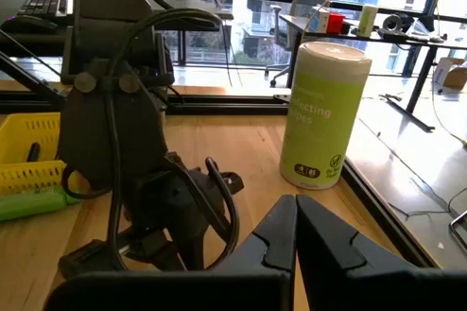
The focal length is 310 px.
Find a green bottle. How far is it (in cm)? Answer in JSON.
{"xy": [33, 202], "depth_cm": 37.2}
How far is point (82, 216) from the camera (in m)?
0.390
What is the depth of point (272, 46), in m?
3.588
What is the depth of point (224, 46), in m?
3.524
